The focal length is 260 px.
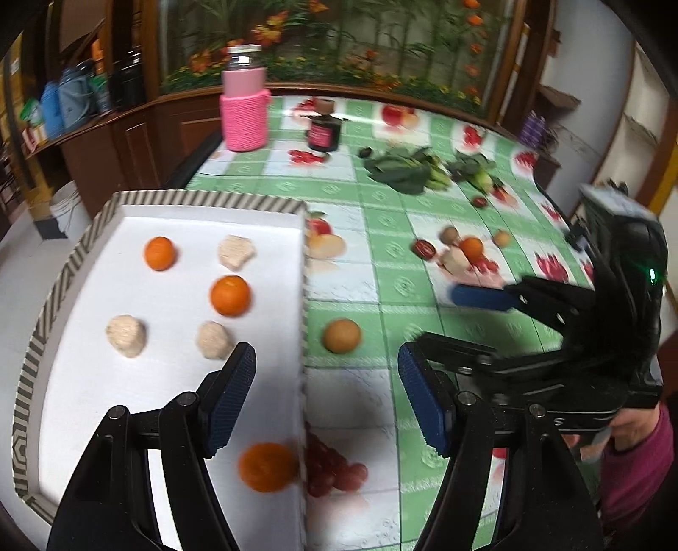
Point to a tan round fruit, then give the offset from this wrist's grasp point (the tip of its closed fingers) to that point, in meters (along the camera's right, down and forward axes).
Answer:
[341,336], offset (0.011, 0.006, 0.049)

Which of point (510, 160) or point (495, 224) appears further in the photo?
point (510, 160)

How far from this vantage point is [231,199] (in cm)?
24.0

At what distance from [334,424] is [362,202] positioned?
0.258 meters

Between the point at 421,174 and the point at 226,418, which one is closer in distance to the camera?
the point at 226,418

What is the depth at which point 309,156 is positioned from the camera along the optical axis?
1.294ft

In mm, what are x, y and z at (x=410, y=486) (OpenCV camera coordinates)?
(57, 142, 129)

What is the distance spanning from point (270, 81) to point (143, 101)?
63.8 cm

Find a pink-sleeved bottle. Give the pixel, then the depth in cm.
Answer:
(245, 100), 31.5 cm

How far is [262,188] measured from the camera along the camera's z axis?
320mm

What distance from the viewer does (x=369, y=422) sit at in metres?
0.159

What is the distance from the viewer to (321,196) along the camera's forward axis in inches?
12.61

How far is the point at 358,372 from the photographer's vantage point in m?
0.183

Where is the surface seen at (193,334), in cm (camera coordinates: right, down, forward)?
(-10.2, 4.3, 17.8)

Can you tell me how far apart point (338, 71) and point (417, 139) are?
0.825 meters

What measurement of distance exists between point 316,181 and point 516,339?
31.5 centimetres

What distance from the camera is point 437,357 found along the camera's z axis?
0.137 meters

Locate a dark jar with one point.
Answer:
[324, 132]

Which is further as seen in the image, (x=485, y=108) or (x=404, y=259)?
(x=485, y=108)

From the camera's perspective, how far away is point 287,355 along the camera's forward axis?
183 mm
